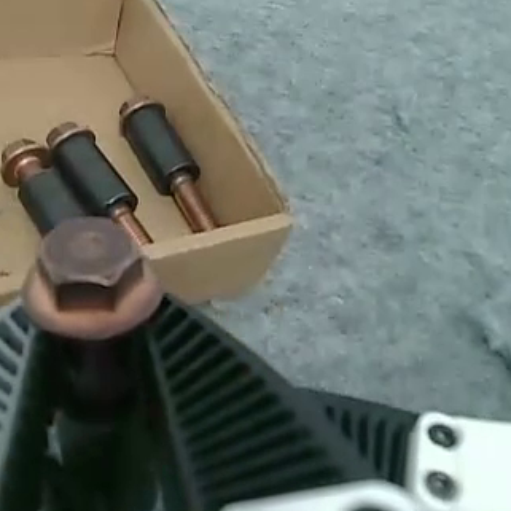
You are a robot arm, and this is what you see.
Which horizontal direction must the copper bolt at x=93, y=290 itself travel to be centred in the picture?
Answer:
Right.
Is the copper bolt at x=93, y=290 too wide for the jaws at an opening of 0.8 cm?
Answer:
Yes.
